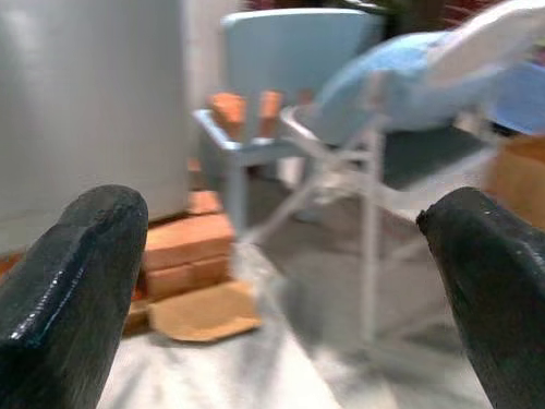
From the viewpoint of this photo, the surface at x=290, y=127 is 102 centimetres away.
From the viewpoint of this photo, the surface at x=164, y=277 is 101 centimetres away.
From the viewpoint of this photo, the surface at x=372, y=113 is 79 centimetres away.
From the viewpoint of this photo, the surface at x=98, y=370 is 8 centimetres away.
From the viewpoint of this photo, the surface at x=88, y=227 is 7 centimetres away.
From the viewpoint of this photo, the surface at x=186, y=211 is 105 centimetres away.
